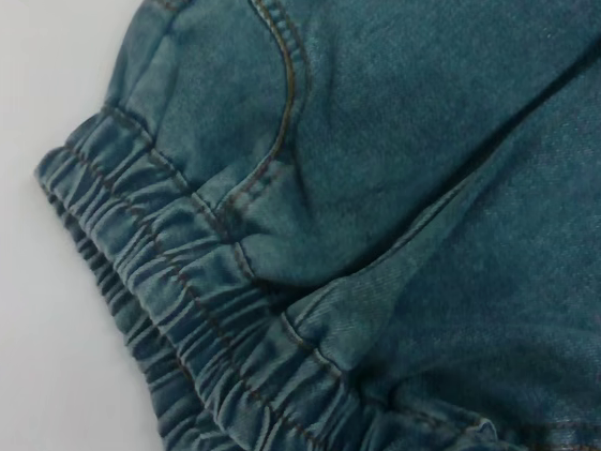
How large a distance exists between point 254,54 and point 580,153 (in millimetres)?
132

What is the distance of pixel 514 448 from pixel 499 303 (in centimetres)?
4.9

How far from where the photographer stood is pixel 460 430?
22.8 cm

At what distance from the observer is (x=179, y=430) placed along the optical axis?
242 millimetres

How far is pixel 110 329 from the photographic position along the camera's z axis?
10.03 inches

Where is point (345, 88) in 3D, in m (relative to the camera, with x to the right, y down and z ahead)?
(0.018, -0.055, 0.262)

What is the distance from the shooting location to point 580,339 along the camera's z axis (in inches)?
9.21

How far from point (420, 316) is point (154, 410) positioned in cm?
10.5

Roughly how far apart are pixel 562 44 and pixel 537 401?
0.14 metres

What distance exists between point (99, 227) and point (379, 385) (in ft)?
0.40

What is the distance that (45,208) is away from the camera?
26.7 centimetres

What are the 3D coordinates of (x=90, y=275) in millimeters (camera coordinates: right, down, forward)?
(-83, 20, 260)

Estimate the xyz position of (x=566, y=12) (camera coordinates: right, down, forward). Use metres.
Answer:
(0.105, -0.084, 0.260)

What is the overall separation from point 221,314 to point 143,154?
0.236 feet

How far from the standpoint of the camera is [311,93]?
0.26 meters

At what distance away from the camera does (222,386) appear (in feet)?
0.78

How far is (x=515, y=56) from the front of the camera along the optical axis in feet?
0.85

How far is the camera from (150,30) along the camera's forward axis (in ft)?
0.89
